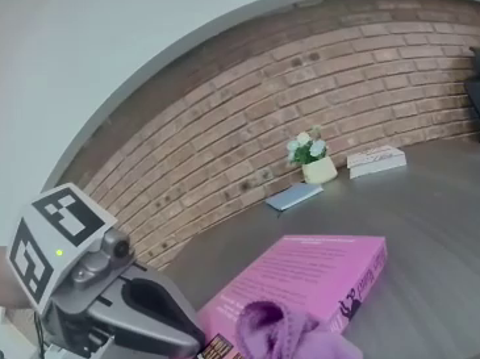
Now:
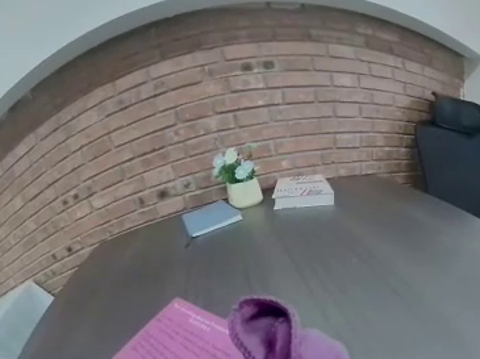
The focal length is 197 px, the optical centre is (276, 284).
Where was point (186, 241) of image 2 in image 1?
[275, 214]
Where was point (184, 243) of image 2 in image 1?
[274, 216]
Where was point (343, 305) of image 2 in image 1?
[436, 222]
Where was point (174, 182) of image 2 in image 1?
[253, 174]
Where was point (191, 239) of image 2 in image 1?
[279, 213]
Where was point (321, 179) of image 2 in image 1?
[389, 148]
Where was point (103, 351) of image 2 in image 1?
[216, 292]
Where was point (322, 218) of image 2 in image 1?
[399, 181]
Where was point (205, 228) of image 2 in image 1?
[291, 202]
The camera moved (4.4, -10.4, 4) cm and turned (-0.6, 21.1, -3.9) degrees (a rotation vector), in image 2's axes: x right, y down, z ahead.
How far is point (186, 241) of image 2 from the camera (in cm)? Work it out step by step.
In image 1: (275, 214)
Lens distortion: too large to triangulate
Estimated depth ≈ 47.5 cm
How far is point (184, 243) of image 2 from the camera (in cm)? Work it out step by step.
In image 1: (274, 216)
Lens distortion: too large to triangulate
Estimated depth ≈ 46.2 cm
